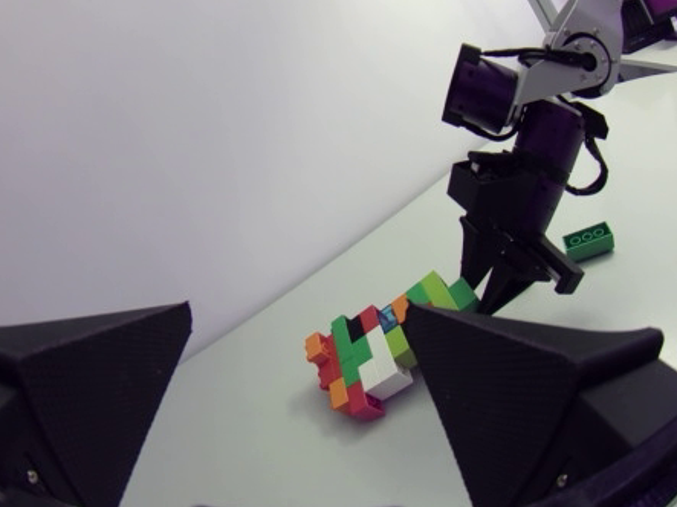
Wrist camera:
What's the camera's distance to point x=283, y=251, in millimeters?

Approx. 722 mm.

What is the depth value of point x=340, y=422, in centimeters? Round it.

Approx. 34 cm.

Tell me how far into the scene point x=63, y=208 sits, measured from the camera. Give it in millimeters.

Approx. 516 mm.

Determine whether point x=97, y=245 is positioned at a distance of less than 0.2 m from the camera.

No.

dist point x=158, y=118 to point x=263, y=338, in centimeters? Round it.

Approx. 46 cm.

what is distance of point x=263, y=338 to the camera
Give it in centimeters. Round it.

Approx. 60 cm.

